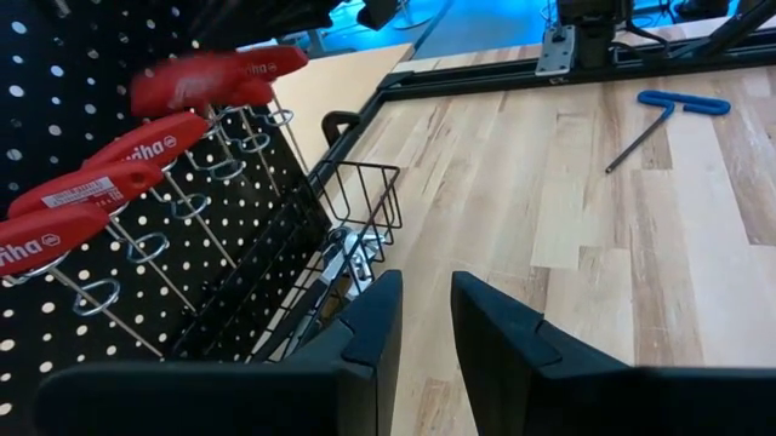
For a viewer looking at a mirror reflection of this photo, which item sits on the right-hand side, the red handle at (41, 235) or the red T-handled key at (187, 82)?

the red handle

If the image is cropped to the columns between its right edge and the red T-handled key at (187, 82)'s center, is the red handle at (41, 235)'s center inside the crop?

no

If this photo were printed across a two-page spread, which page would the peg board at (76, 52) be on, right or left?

left

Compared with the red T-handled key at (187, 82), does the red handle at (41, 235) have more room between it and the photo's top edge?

yes

